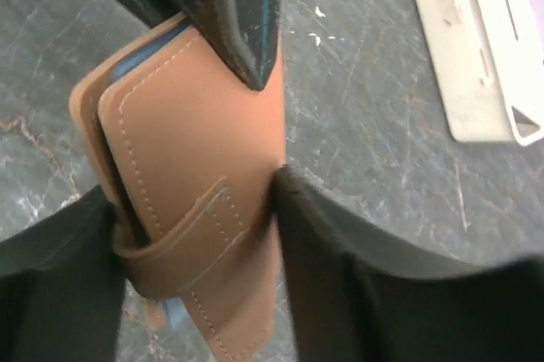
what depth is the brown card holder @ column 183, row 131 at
10.9 cm
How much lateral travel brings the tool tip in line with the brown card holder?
Left: 0.5 cm
